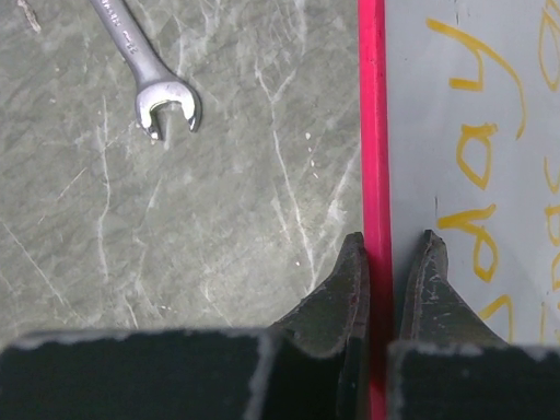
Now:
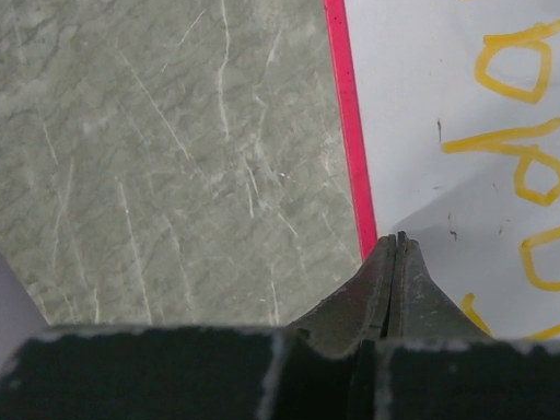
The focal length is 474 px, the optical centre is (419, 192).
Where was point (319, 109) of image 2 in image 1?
[198, 245]
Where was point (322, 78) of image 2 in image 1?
[199, 218]
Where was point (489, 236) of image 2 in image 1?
hidden
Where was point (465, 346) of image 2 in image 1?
on the gripper
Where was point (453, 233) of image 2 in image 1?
hidden
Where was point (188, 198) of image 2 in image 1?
hidden
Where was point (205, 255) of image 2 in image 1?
hidden
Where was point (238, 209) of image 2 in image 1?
hidden
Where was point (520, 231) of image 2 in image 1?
hidden
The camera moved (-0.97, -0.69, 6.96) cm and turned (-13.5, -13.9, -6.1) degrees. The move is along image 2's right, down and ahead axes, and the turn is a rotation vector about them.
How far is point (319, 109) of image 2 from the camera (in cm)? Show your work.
Match in image 1: (198, 245)
Lens distortion: small
Corrected for the turn = (198, 245) rotated by (13.5, 13.9, 6.1) degrees = (327, 116)
Disparity in x = 327 - 319 = 8 px, too small to triangulate
Depth ≈ 30.1 cm
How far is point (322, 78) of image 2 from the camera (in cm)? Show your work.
Match in image 1: (199, 218)
Lens distortion: small
Corrected for the turn = (199, 218) rotated by (13.5, 13.9, 6.1) degrees = (329, 91)
Disparity in y = 91 - 78 = 13 px
Pixels from centre = 91 - 192 = -101 px
Depth = (focal length × move down - pixels from centre × move ahead) / disparity = (474 × (-0.69) - (-101) × 6.96) / 13 = (-327.06 - (-702.96)) / 13 = 375.9 / 13 = 28.9 cm
